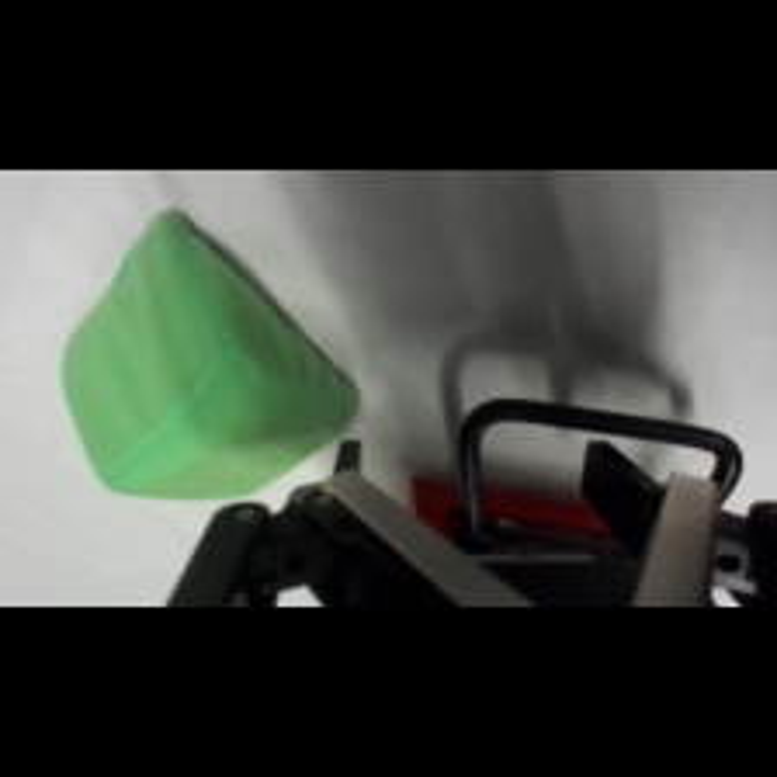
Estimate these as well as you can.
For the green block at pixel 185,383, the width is 3 inches.
